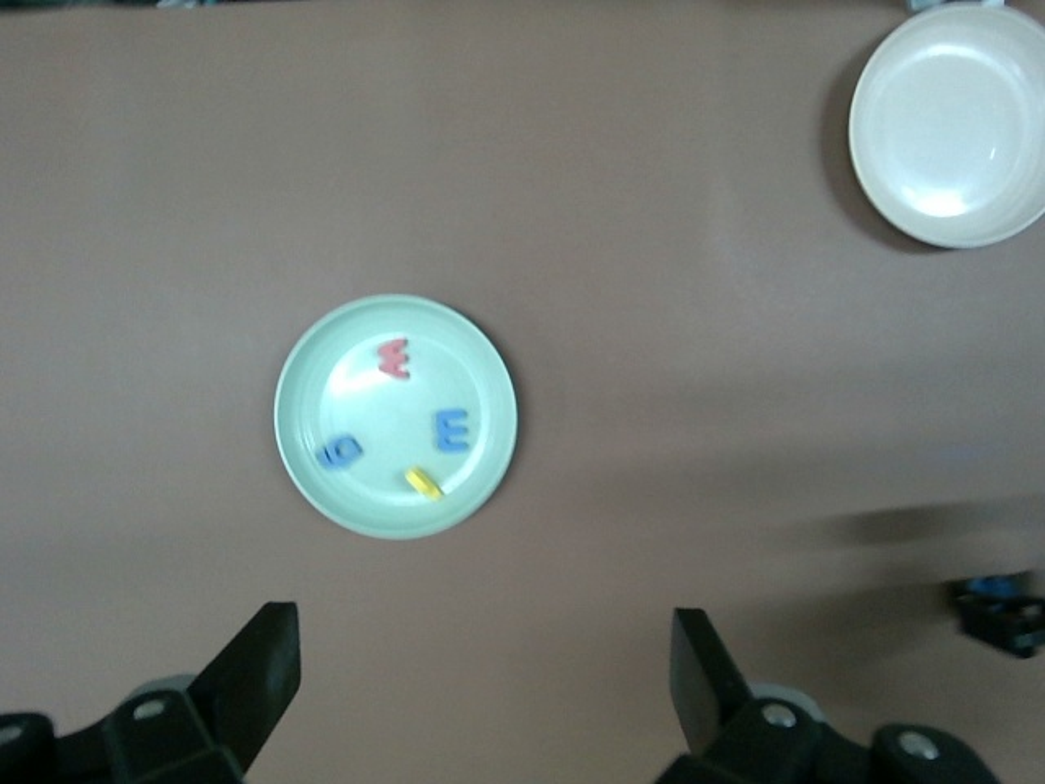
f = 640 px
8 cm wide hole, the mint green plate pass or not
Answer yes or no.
No.
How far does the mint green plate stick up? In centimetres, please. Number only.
2.0
